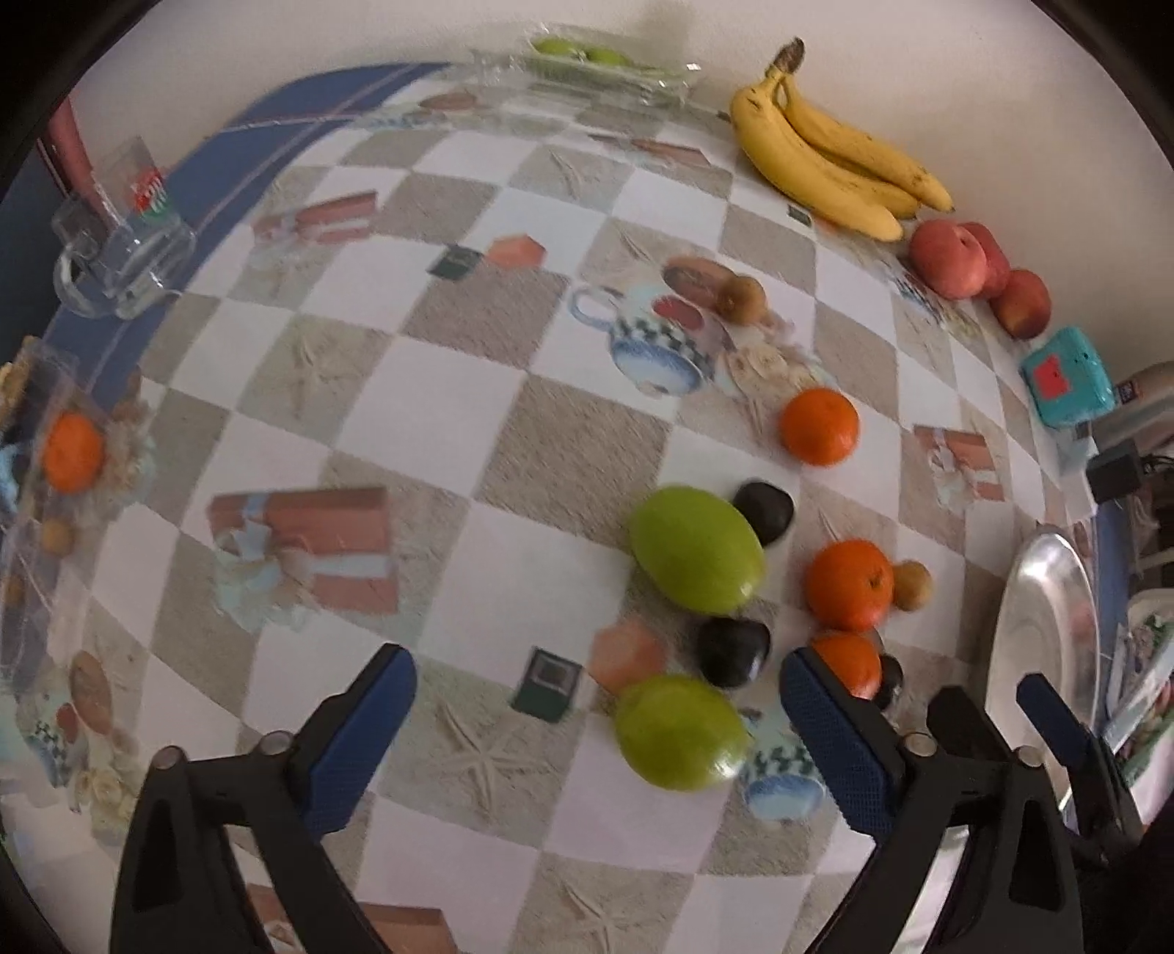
Question: The orange at x=821, y=422 and the green fruit at x=695, y=544: which of them is farther from the lens?
Answer: orange

Question: width of the green fruit at x=695, y=544? I need it in m. Round it.
Answer: 0.05

